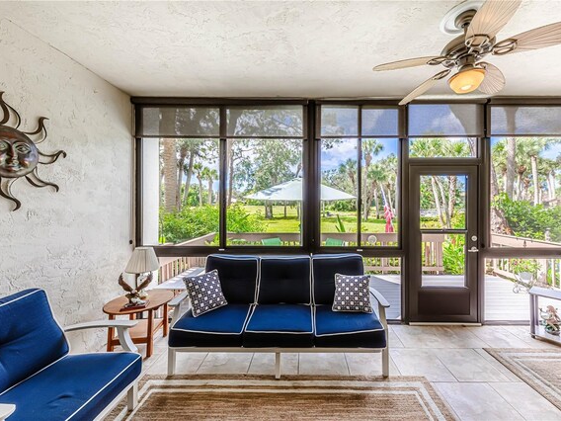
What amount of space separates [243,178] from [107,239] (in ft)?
5.46

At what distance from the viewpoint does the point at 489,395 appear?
85.5 inches

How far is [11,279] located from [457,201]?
4.48 m

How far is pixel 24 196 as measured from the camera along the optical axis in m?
2.29

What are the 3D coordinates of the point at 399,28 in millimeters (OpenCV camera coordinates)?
(904, -1378, 2104)

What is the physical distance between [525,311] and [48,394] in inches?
194

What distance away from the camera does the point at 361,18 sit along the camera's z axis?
2006mm

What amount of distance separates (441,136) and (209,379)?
364 centimetres

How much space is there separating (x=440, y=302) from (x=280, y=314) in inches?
86.0

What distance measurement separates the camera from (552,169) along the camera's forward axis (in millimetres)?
3403

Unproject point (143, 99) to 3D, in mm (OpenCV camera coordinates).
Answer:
(-1685, -1377, 3600)

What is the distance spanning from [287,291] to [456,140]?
2.80m

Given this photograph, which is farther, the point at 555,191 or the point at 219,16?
the point at 555,191

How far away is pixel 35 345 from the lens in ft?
6.33

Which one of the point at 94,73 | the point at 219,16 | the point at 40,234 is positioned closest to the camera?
the point at 219,16

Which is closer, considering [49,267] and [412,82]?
[49,267]

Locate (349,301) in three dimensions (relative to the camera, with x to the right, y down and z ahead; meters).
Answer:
(0.67, 0.88, 2.70)

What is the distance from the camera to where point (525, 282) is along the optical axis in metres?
3.37

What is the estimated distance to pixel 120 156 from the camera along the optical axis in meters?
3.43

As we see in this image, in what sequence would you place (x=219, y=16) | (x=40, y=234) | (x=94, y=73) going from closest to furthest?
(x=219, y=16)
(x=40, y=234)
(x=94, y=73)

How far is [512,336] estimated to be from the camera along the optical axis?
312 centimetres

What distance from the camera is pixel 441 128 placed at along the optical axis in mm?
3395
